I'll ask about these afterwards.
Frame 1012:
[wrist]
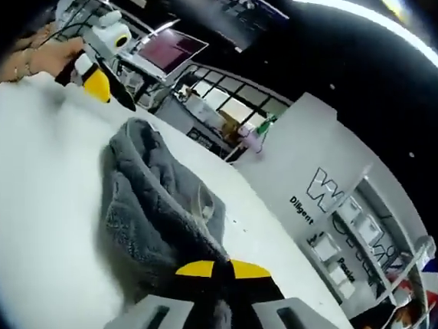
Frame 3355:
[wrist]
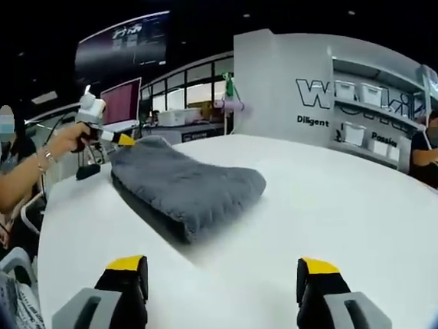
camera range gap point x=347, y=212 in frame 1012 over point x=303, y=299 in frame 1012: 1.16 metres
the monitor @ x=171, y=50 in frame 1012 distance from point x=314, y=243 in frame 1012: 2.34 metres
